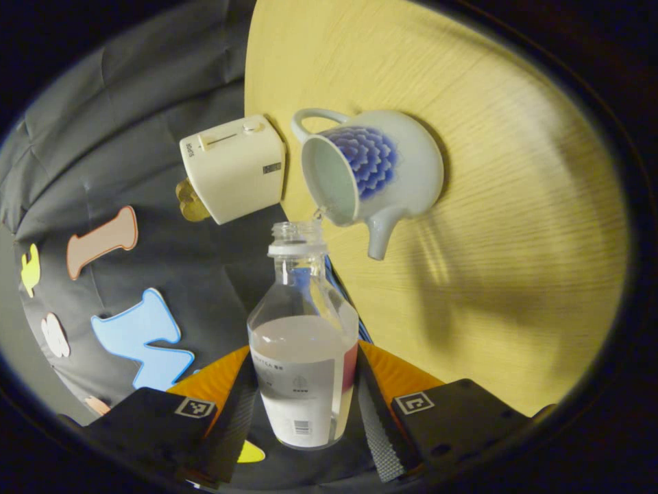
* **the toaster at (232, 168) distance from lens:** 288 mm.
* **Euclidean pixel (289, 90)–the toaster at (232, 168):** 159 mm.
* **pixel (152, 326) depth from viewpoint:** 375 mm.
* **camera depth of pixel (236, 91):** 485 mm.
* **line length pixel (120, 217) to pixel (245, 399):** 666 mm.
* **pixel (289, 90) depth (from camera):** 223 mm.
* **est. distance pixel (152, 326) to pixel (236, 91):** 823 mm.
* **pixel (251, 226) depth value:** 521 mm.
